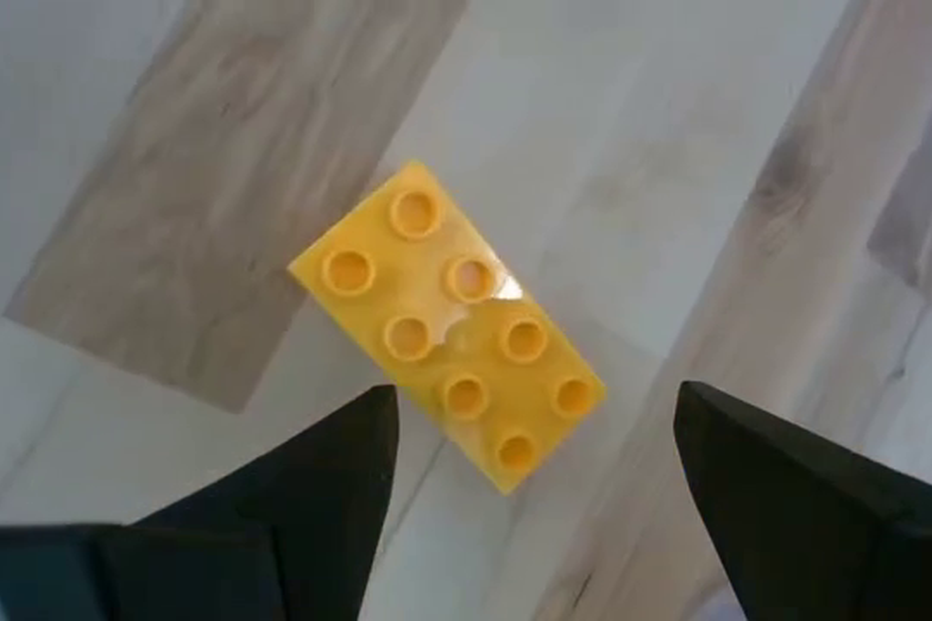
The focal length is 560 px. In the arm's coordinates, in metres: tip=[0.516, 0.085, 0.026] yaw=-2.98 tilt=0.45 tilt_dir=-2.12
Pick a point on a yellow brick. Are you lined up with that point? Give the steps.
Yellow brick: at (447, 351)
Spot straight below the gripper: (533, 404)
Offset right in the picture ≈ -0.017 m
Offset up in the picture ≈ 0.011 m
Picture right, in the arm's axes = (cos(yaw), sin(yaw)) = (cos(-2.98), sin(-2.98)) = (-0.987, -0.161)
Picture up, in the arm's axes = (-sin(yaw), cos(yaw)) = (0.161, -0.987)
Move = offset right × picture right + offset up × picture up = -0.017 × (-0.987, -0.161) + 0.011 × (0.161, -0.987) = (0.019, -0.008) m
New position = tip + move = (0.516, 0.085) + (0.019, -0.008) = (0.535, 0.077) m
Distance to move = √(0.019² + (-0.008)²) = 0.021 m
Lined up (within 0.02 m)? 0.021 ≥ 0.02, so no
